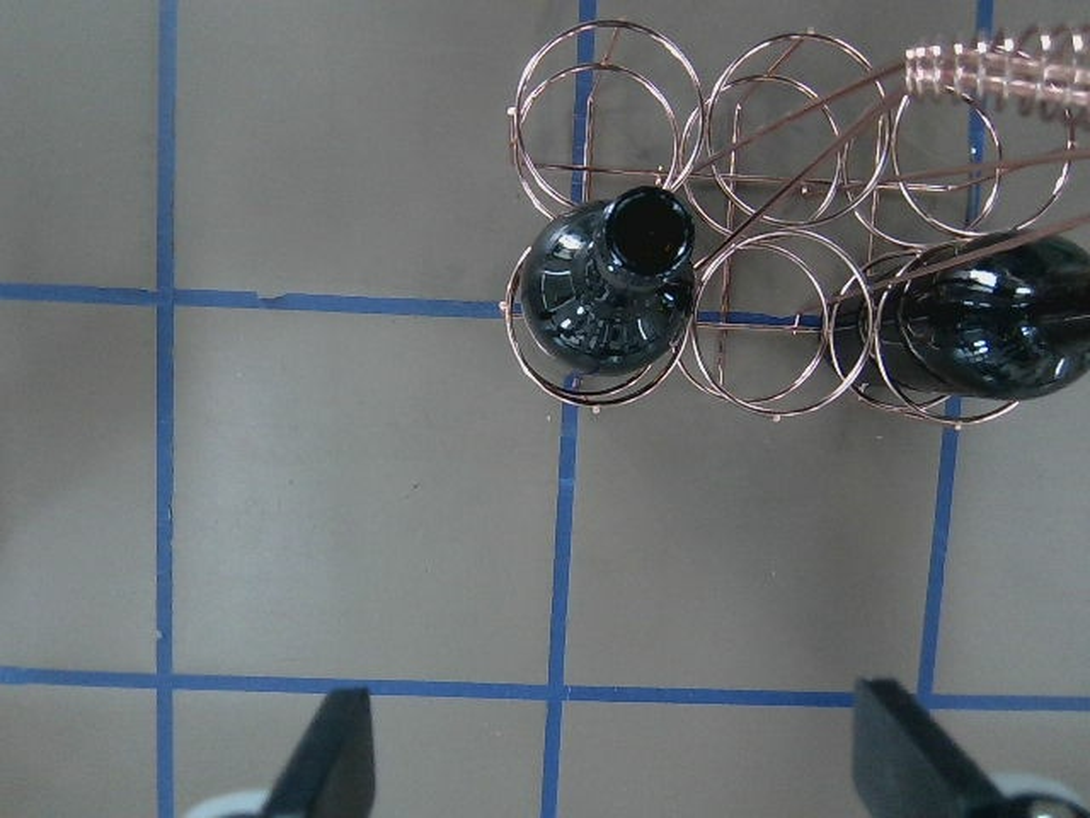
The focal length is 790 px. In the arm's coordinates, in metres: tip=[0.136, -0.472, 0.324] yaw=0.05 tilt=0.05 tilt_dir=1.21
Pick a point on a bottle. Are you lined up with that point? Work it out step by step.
Bottle: pixel (607, 273)
Where the gripper would land: (559, 479)
Offset right in the image ≈ 0.008 m
Offset up in the image ≈ 0.096 m
Image right, in the arm's axes = (cos(yaw), sin(yaw)) = (cos(0.05), sin(0.05)) = (0.999, 0.050)
Image up, in the arm's axes = (-sin(yaw), cos(yaw)) = (-0.050, 0.999)
Move = offset right · image right + offset up · image up = 0.008 · (0.999, 0.050) + 0.096 · (-0.050, 0.999) = (0.003, 0.096) m
Target = tip + move = (0.136, -0.472) + (0.003, 0.096) = (0.139, -0.376) m
Distance to move = √(0.003² + 0.096²) = 0.096 m
Lined up (within 0.02 m)? 0.096 ≥ 0.02, so no
